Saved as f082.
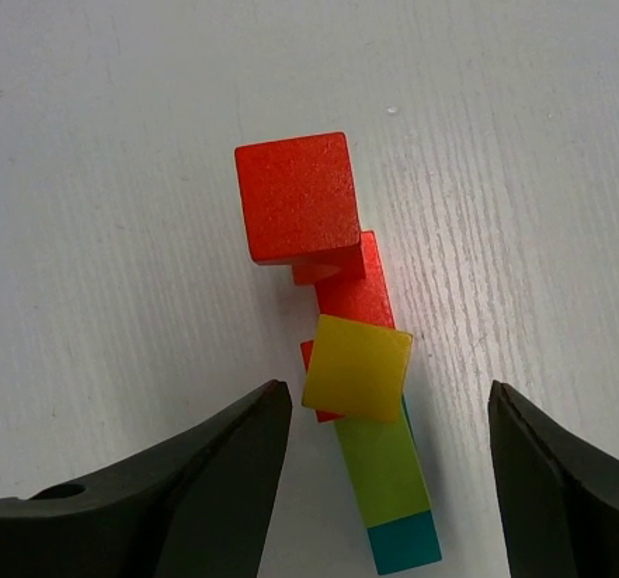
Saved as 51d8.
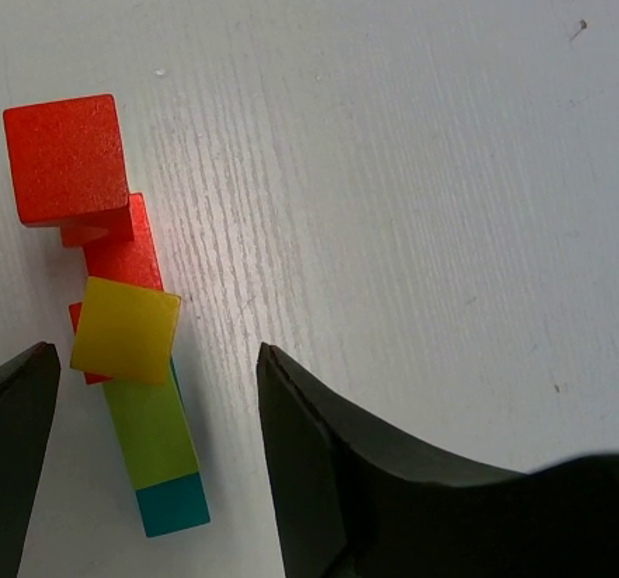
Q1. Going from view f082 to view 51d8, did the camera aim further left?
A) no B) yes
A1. A

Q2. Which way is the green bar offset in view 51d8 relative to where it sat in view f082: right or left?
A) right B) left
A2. B

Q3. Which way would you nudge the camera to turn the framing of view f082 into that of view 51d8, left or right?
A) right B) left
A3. A

